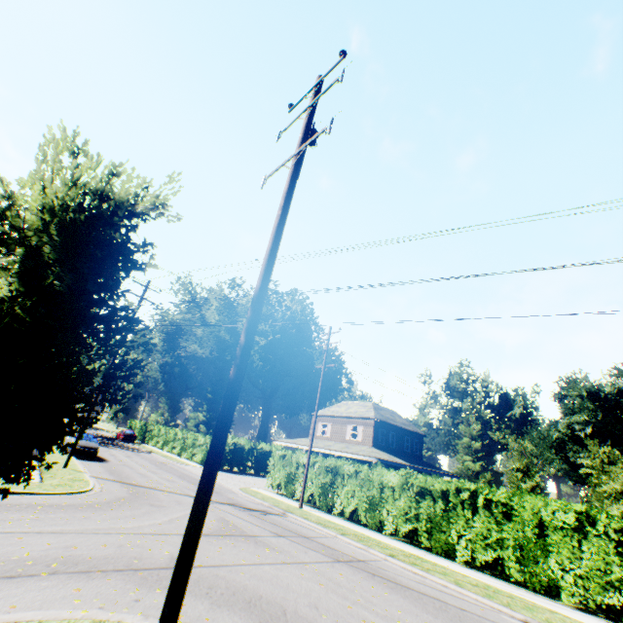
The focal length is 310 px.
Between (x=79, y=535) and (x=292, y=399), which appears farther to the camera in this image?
(x=292, y=399)

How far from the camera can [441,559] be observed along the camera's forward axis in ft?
44.0

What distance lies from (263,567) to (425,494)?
965 cm

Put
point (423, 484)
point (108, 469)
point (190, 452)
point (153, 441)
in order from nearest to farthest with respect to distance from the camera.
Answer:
point (423, 484)
point (108, 469)
point (190, 452)
point (153, 441)

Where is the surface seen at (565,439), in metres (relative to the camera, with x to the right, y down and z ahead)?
(38.44, 19.40, 47.22)

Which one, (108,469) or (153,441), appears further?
(153,441)

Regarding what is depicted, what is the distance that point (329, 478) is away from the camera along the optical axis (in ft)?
65.7

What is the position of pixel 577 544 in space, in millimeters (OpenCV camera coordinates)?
(9528, 8344, 11148)

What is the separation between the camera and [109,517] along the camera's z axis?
416 inches

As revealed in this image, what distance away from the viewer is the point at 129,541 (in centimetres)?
884

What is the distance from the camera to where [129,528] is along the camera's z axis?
32.6ft

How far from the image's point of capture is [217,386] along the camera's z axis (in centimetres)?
6631

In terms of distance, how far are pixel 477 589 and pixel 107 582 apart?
11.1m

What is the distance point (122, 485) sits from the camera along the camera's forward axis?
52.7ft

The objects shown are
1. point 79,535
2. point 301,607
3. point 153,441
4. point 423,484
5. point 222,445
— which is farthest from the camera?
point 153,441

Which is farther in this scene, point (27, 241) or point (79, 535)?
point (79, 535)

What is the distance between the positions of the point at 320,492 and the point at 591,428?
4988cm

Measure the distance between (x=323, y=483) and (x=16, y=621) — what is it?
17.6 m

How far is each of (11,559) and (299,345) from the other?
59.3 meters

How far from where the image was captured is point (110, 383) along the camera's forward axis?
520 centimetres

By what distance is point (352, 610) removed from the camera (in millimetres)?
7348

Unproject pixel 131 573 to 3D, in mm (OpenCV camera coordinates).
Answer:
(-4052, 5918, 7027)

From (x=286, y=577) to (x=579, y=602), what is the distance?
11.7 metres
